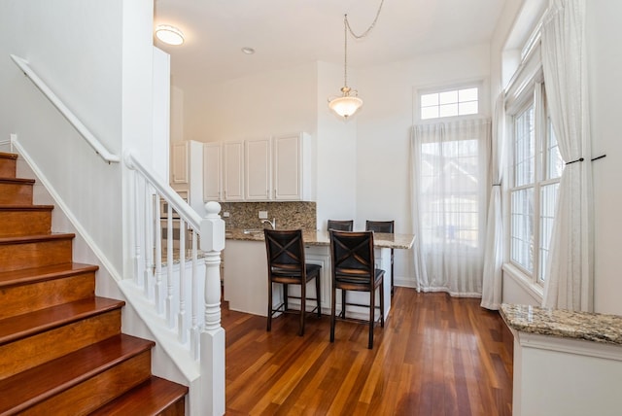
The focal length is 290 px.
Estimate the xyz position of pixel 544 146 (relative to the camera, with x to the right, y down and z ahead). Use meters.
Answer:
(2.08, -0.55, 2.58)

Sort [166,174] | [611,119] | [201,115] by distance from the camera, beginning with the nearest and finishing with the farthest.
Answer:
1. [611,119]
2. [166,174]
3. [201,115]

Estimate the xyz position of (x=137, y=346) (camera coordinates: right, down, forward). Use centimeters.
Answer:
(-95, 76, 159)

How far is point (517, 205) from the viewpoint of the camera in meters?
3.36

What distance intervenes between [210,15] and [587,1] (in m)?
3.46

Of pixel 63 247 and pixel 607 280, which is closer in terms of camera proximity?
pixel 607 280

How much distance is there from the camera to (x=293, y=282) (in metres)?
2.91

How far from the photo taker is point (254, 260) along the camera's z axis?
3400 millimetres

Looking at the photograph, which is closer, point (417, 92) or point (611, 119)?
point (611, 119)

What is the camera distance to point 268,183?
4527mm

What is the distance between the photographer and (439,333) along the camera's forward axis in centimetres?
287

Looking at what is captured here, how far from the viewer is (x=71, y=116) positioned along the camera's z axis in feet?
5.81

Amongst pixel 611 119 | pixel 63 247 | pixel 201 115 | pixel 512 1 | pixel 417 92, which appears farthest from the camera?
pixel 201 115

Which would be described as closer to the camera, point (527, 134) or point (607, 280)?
point (607, 280)

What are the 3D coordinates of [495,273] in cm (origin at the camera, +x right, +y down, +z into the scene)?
(223, 79, 351)

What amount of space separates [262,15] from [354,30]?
3.81 ft

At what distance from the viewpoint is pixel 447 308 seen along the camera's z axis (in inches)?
141

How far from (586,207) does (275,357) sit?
2.33m

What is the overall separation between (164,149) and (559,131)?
9.04 ft

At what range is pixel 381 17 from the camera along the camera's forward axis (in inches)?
136

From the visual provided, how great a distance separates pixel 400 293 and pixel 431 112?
9.14 feet

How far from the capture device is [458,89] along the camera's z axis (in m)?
4.33

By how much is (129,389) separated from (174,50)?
430 centimetres
